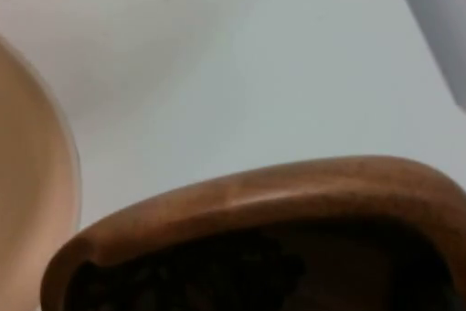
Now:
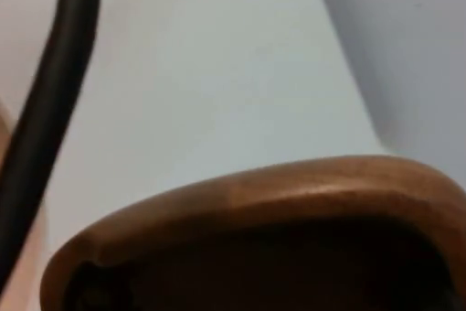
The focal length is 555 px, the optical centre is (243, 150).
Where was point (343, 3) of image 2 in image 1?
out of view
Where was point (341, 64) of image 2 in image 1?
[407, 23]
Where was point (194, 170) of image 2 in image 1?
[255, 138]
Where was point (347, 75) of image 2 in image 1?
[416, 34]
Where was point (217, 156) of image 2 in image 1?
[277, 124]
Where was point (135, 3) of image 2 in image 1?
out of view
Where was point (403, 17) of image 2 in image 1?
out of view
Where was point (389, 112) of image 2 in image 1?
out of view
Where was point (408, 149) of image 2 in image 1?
out of view
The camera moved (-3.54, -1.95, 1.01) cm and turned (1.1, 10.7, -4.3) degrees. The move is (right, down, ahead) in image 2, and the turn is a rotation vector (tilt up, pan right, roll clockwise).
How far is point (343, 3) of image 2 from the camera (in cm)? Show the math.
Match in image 1: out of view, so can't triangulate
Estimated depth ≈ 58.2 cm
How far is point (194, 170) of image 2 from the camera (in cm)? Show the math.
Match in image 1: (255, 138)
Lens distortion: small
Without the rotation = (255, 138) rotated by (-1.1, -10.7, 4.3) degrees = (151, 146)
Parallax in x = 151 - 194 = -43 px
Pixels from centre = 151 - 243 = -92 px
Depth = (focal length * move right - pixels from centre * move ahead) / parallax = (555 * (-3.54) - (-92) * 1.01) / (-43) = (-1964.7 - (-92.92)) / (-43) = -1871.78 / (-43) = 43.5 cm
